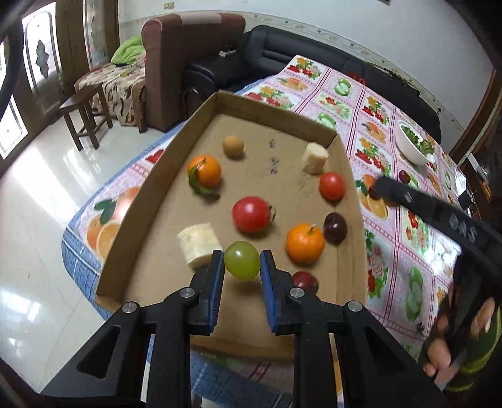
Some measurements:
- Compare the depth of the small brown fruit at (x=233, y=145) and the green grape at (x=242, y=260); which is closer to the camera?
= green grape
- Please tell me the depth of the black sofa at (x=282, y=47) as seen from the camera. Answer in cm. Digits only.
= 110.9
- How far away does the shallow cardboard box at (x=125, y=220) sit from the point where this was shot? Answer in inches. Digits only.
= 5.1
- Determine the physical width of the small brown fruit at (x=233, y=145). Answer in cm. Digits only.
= 2.6
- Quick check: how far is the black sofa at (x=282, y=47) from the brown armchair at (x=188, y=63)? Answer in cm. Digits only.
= 73.3
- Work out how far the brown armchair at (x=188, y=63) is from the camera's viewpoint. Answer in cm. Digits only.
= 105.5
